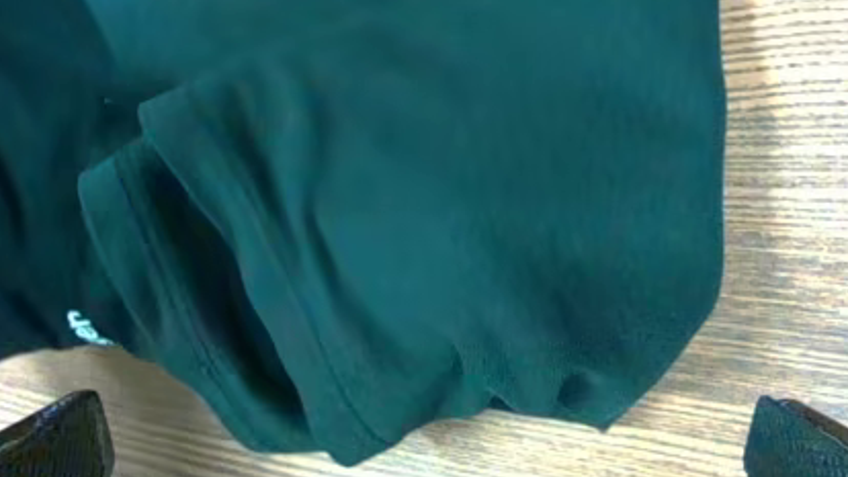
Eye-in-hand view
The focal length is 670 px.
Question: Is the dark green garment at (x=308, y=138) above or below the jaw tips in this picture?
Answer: Above

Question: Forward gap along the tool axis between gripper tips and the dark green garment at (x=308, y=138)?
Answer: 4.8 in

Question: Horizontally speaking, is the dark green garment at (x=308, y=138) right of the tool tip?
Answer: No

